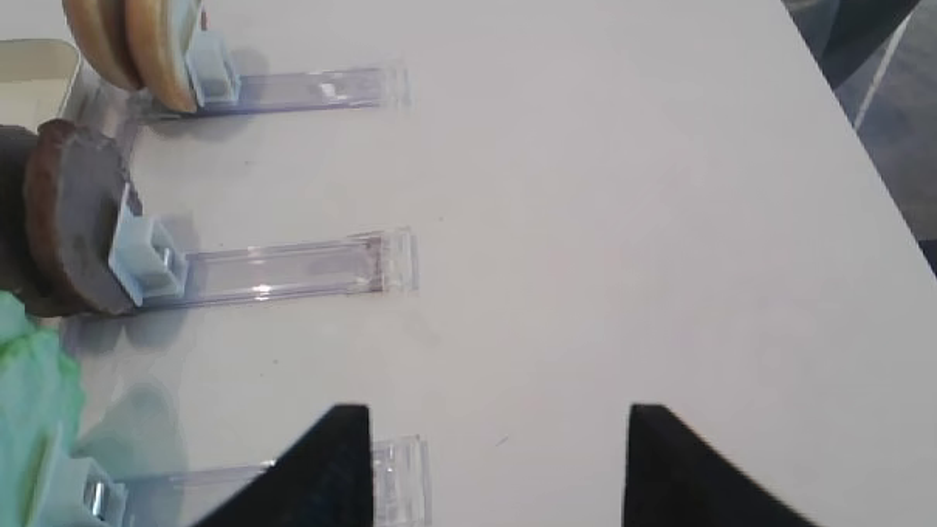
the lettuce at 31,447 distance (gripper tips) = 238 mm
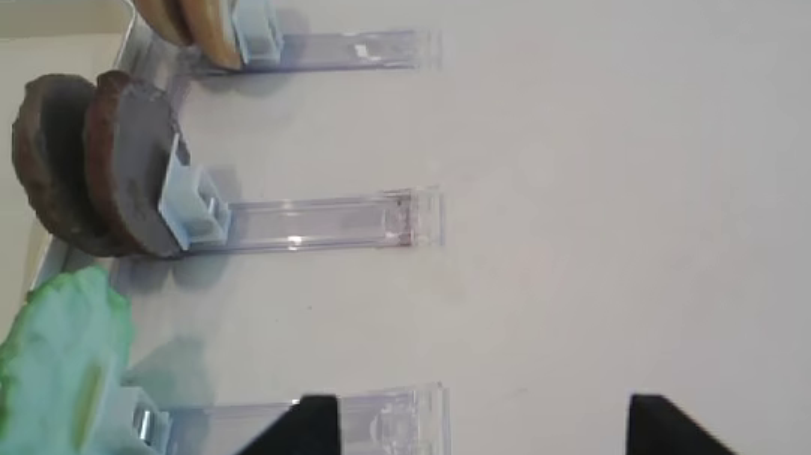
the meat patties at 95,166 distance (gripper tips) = 275 mm
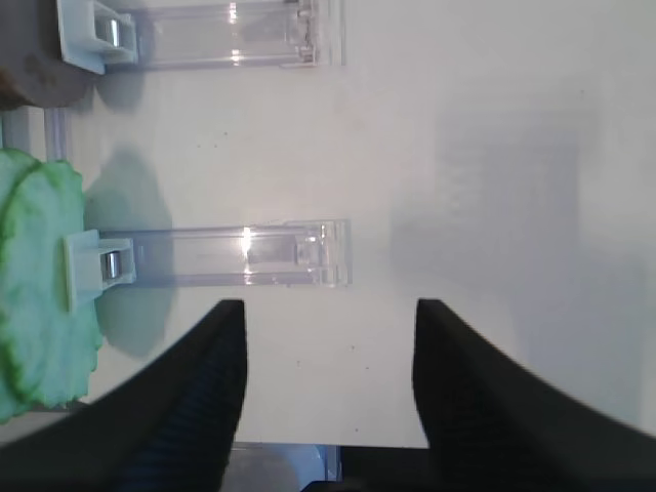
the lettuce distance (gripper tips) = 173 mm
